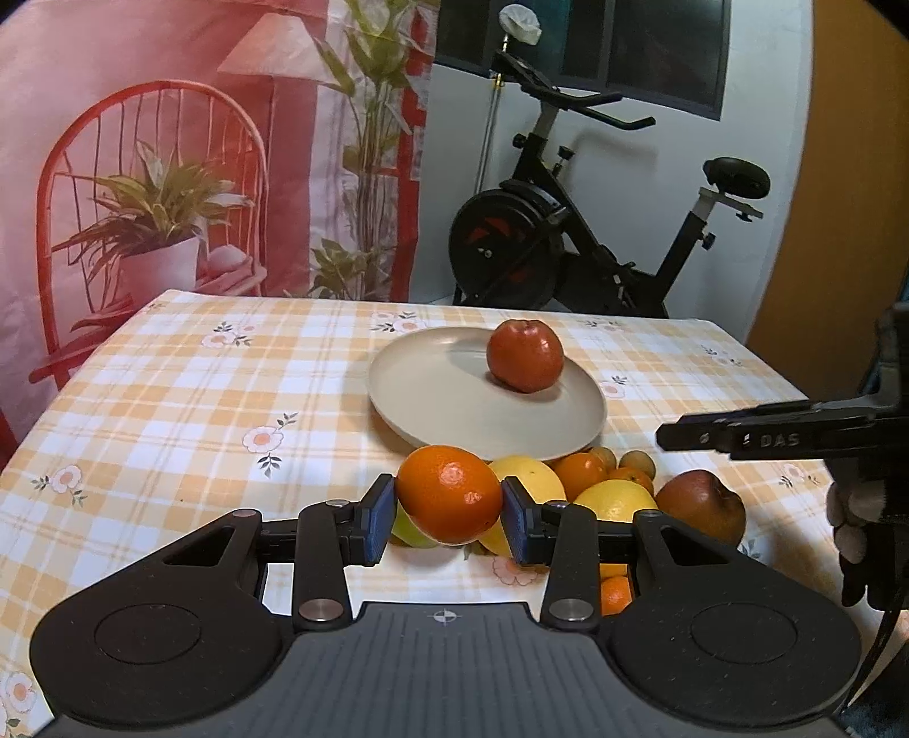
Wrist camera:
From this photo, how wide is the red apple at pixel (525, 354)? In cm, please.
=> approximately 7.0 centimeters
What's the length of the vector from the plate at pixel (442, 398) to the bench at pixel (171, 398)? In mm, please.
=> approximately 238 millimeters
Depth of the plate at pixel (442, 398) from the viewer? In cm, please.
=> approximately 35.5 centimeters
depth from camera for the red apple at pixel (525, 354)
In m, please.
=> approximately 0.354 meters
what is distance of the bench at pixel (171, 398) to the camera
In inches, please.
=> approximately 12.3 inches
